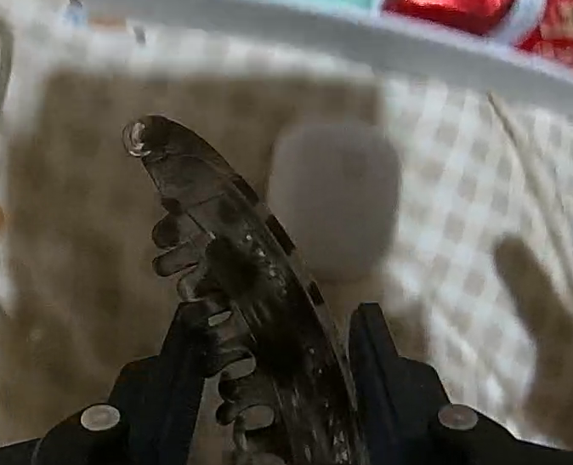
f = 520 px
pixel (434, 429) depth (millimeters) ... 82
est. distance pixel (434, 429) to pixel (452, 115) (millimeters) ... 126
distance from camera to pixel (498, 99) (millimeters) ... 178
